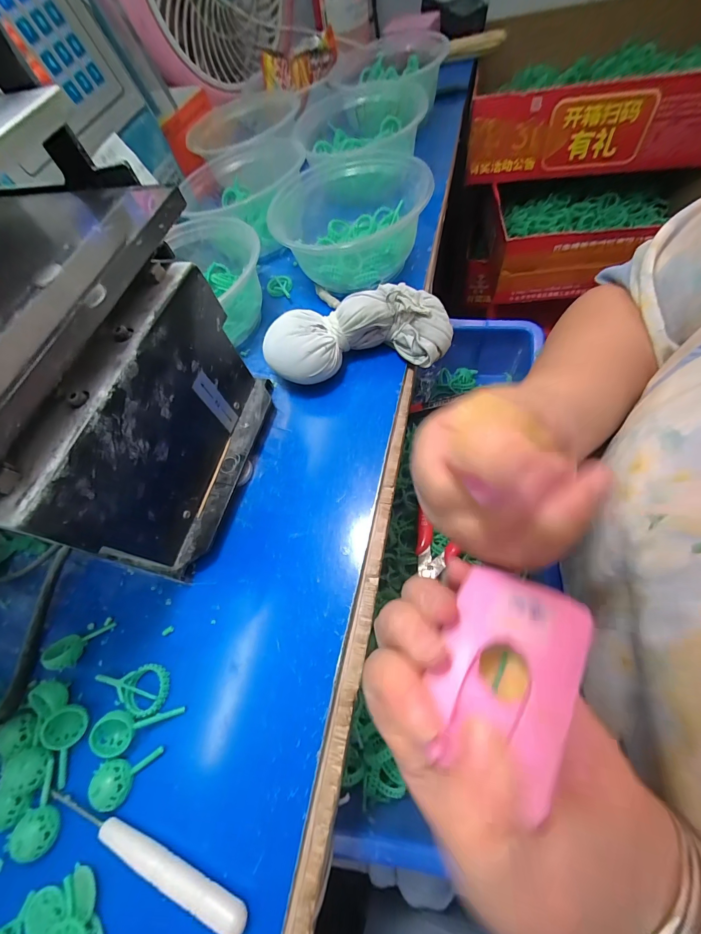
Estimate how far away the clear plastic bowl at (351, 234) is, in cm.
31.4
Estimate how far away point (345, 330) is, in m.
0.245
